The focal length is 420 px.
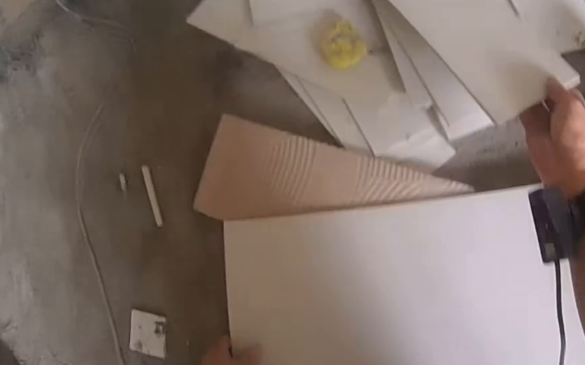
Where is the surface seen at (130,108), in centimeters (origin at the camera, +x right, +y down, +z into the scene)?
(-30.1, -12.8, 71.1)

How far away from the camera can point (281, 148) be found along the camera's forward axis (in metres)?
0.601

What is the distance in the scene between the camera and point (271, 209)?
0.592 metres

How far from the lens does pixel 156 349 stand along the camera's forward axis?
1.955 ft

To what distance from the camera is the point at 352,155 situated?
0.589 metres

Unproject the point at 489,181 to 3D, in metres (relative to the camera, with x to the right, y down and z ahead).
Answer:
(0.288, 0.002, 0.560)

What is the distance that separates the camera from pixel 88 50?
0.765 meters

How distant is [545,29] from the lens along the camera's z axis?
0.561 metres

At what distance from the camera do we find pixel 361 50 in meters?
0.583

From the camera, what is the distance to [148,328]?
607mm

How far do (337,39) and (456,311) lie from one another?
0.414m

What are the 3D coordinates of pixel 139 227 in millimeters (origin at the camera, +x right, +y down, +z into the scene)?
(-256, 78, 653)

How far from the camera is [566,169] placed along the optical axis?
1.120ft

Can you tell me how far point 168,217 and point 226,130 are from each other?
171 millimetres
